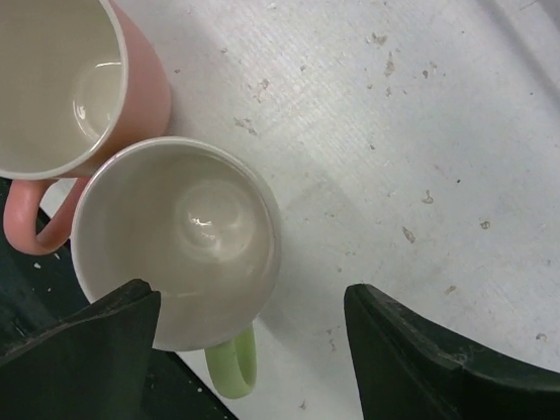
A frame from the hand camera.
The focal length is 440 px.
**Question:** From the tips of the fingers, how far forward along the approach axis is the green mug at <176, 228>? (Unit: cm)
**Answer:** The green mug at <176, 228> is 7.6 cm ahead.

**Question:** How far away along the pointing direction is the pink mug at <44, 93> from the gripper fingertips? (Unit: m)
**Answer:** About 0.117 m, forward only.

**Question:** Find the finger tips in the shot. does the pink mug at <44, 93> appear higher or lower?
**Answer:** The pink mug at <44, 93> is higher in the shot.

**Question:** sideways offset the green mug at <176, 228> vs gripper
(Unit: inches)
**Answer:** Looks like 1.6 in to the left.

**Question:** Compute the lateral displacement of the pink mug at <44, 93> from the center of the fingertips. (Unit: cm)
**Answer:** Should be 10.6 cm to the left.

